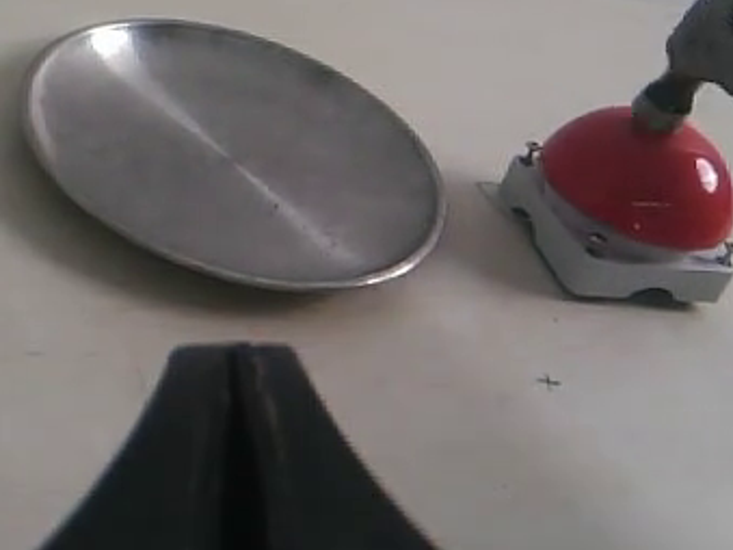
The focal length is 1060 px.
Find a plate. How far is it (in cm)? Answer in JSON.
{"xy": [217, 143], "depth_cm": 51.2}
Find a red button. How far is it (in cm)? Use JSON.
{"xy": [658, 187], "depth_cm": 48.4}
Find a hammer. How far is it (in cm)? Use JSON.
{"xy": [721, 44], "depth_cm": 42.5}
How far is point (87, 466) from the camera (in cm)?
33.7
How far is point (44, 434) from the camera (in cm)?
34.3
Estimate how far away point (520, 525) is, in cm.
36.8
